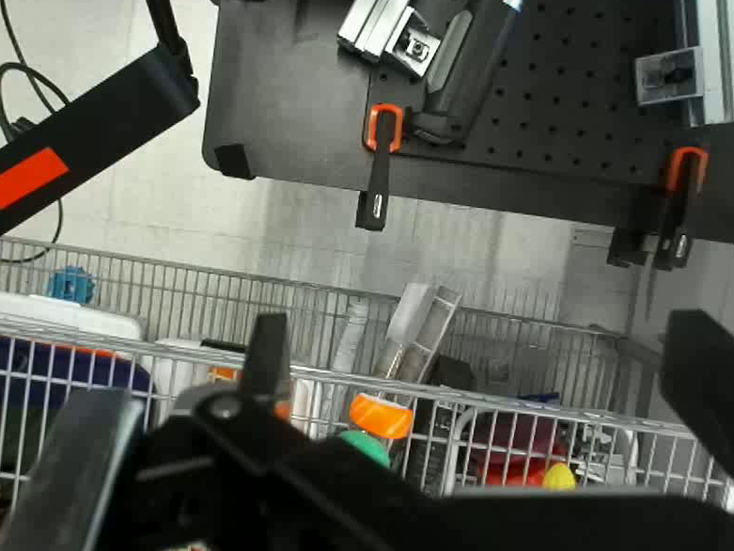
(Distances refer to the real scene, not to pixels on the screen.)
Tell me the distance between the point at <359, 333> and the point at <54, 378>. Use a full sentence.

The direct distance between the point at <359, 333> and the point at <54, 378> works out to 20.3 inches.

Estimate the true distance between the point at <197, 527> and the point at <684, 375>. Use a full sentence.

The real-world distance between the point at <197, 527> and the point at <684, 375> is approximately 4.2 inches.

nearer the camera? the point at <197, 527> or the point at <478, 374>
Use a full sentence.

Between the point at <197, 527> and the point at <478, 374>, the one that comes first in depth is the point at <197, 527>.

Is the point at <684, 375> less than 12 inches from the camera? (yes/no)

yes

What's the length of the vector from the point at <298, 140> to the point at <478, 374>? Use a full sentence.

The straight-line distance between the point at <298, 140> and the point at <478, 374> is 34.0 inches.

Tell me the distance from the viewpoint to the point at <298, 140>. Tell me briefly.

The point at <298, 140> sits 25.2 inches from the camera.

